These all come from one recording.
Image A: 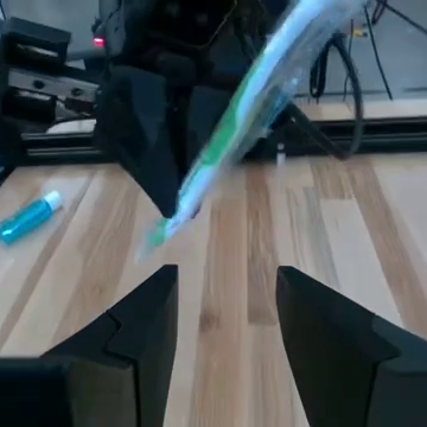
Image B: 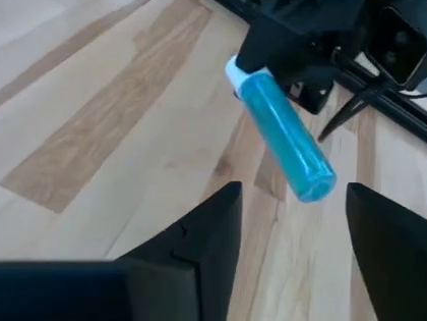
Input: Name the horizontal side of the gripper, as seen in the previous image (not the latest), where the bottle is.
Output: left
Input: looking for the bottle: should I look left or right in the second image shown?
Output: right
